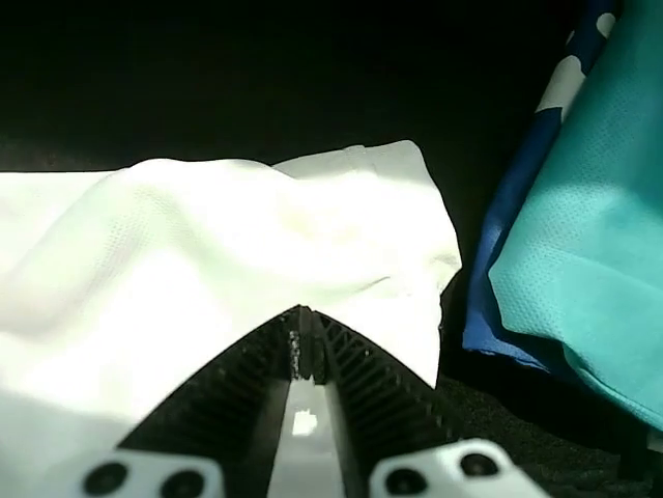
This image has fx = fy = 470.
Between point (259, 53) and point (551, 213), the one more in the foreground is point (551, 213).
From the lens, point (131, 139) is about 19.2 cm away.
Of point (34, 134) and point (636, 197), the shallower in depth is point (636, 197).
